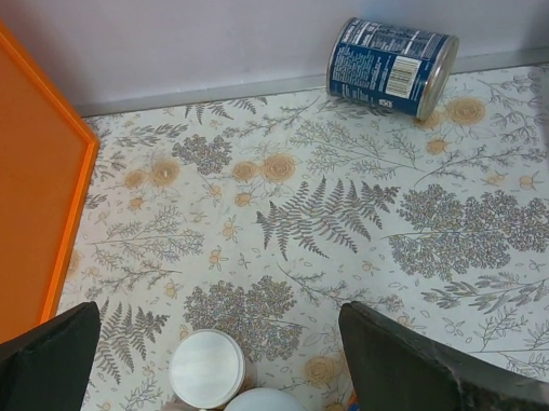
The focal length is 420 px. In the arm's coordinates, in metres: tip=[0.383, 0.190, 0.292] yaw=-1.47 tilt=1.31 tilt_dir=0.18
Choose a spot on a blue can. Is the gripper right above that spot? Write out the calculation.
Blue can: at (385, 65)
Where the gripper would land: (303, 398)
Offset right in the image ~ 0.115 m
Offset up in the image ~ 0.315 m
Image right, in the arm's axes = (cos(yaw), sin(yaw)) = (cos(-1.47), sin(-1.47)) = (0.101, -0.995)
Image up, in the arm's axes = (-sin(yaw), cos(yaw)) = (0.995, 0.101)
Move = offset right * image right + offset up * image up = 0.115 * (0.101, -0.995) + 0.315 * (0.995, 0.101) = (0.325, -0.083) m
New position = tip + move = (0.383, 0.190) + (0.325, -0.083) = (0.708, 0.107) m
Length of the move = sqrt(0.325**2 + (-0.083)**2) = 0.335 m
Lined up (within 0.02 m)? 0.335 >= 0.02, so no
